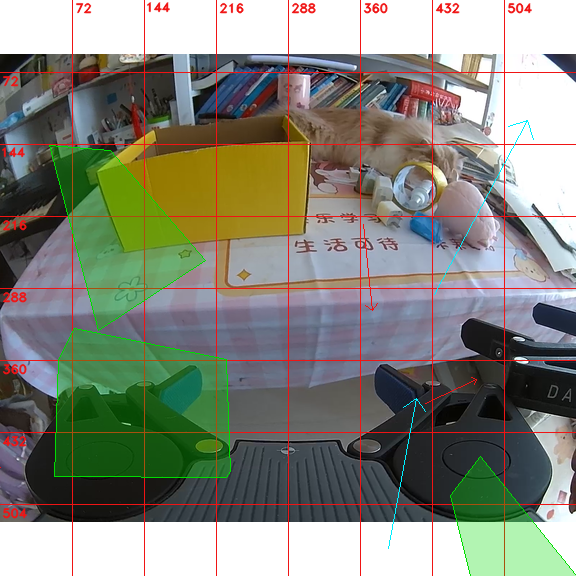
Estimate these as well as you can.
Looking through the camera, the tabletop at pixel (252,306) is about 9.6 inches away.
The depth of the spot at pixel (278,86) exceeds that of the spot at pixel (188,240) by 9.2 inches.
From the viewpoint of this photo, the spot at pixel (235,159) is 9.3 inches away.
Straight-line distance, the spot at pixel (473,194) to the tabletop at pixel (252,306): 13.0 inches.
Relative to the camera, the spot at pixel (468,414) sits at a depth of 2.5 inches.
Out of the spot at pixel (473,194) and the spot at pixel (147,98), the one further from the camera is the spot at pixel (147,98).
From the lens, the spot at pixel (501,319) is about 11.8 inches away.
